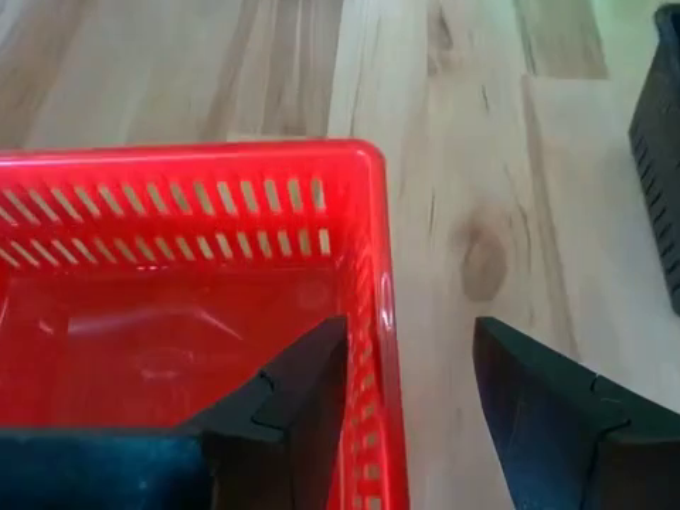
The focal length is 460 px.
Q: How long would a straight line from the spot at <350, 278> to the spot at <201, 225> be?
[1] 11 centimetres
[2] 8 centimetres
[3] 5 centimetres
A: [3] 5 centimetres
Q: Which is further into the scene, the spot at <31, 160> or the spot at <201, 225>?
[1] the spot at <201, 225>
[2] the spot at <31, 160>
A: [1] the spot at <201, 225>
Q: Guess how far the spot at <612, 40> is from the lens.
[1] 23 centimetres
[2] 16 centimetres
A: [1] 23 centimetres
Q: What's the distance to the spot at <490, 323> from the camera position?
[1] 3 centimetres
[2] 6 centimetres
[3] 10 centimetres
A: [3] 10 centimetres
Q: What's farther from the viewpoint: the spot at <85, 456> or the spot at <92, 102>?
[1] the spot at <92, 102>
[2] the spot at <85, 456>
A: [1] the spot at <92, 102>
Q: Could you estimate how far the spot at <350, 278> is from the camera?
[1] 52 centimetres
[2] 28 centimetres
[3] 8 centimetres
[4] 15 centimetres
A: [4] 15 centimetres
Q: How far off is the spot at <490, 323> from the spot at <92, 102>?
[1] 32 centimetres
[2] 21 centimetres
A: [2] 21 centimetres
